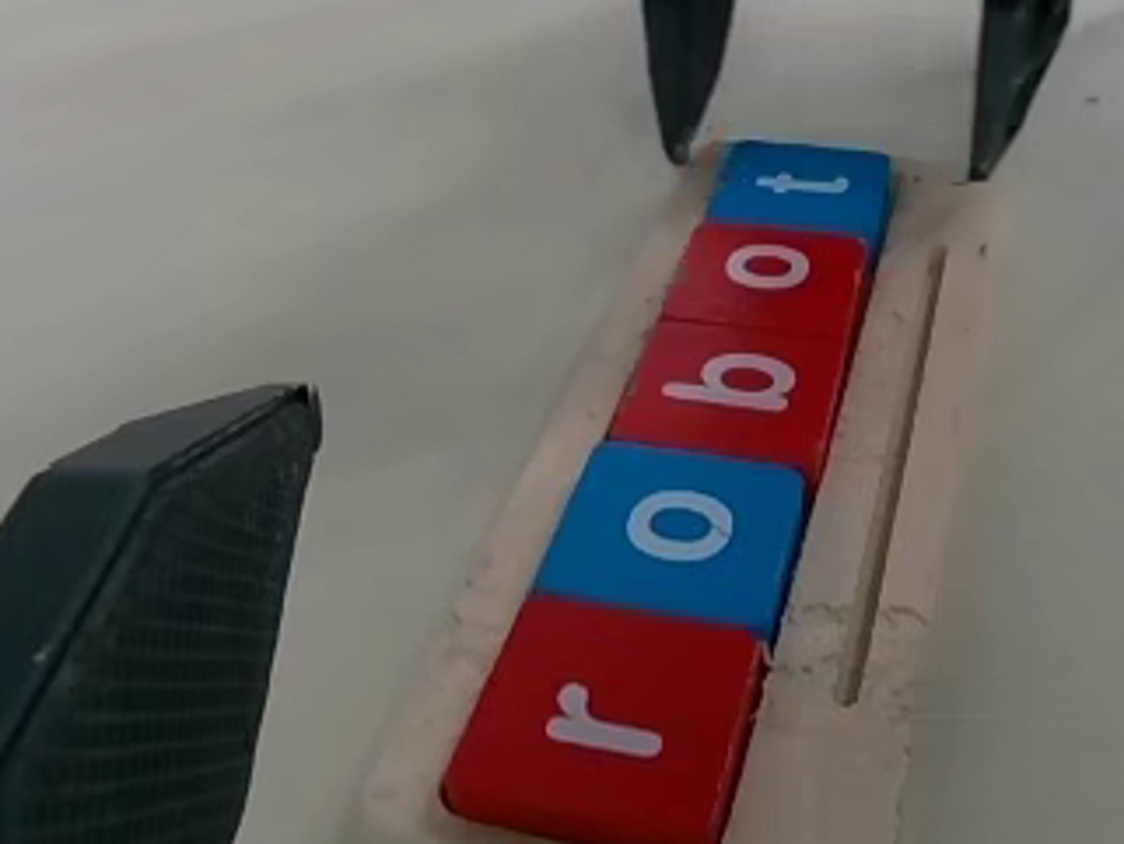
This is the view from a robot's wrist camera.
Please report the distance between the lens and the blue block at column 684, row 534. Approximately 173 millimeters.
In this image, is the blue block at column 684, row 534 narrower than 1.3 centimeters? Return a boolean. False
